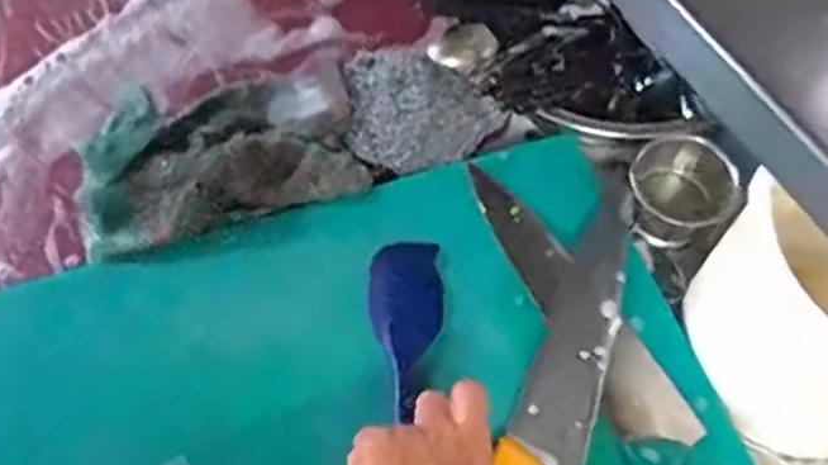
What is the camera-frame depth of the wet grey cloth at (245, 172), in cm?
62.6
